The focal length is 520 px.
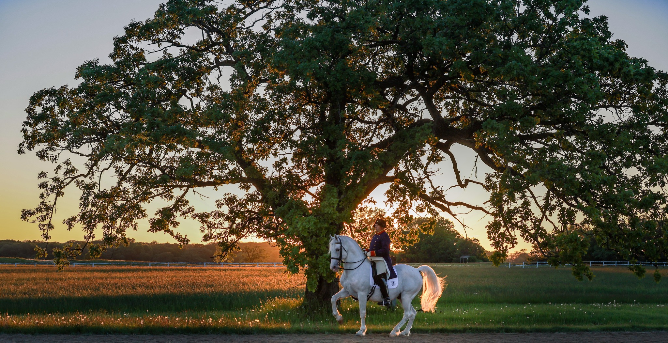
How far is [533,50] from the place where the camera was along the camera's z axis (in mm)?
17562

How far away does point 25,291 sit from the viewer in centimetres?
2761

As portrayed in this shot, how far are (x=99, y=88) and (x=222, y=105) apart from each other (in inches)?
202

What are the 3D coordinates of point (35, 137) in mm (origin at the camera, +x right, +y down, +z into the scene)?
(-11322, -1299, 19812)

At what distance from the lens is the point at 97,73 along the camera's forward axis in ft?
61.5

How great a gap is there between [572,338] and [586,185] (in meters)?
4.24

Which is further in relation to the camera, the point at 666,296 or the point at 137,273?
the point at 137,273

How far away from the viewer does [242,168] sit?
1964cm

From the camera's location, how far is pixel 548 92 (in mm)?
15844

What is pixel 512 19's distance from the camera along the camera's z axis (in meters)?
17.0

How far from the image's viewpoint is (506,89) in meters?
16.6

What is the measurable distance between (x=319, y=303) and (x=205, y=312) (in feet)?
17.7

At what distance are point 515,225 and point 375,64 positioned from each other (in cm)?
798

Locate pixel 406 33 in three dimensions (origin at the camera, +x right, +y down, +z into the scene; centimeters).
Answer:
(238, -449, 1703)

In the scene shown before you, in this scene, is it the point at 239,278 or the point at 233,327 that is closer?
the point at 233,327

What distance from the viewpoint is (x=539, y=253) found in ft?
54.8

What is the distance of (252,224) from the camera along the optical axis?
71.3 feet

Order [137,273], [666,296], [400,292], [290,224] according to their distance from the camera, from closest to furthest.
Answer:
[400,292] → [290,224] → [666,296] → [137,273]

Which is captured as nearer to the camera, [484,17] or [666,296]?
[484,17]

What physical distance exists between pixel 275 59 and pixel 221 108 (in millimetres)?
2520

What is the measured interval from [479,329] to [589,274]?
343 cm

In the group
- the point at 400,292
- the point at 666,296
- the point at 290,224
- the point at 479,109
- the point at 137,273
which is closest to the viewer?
the point at 400,292

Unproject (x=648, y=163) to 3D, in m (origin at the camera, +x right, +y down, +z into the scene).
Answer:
(9.05, -0.24, 15.02)
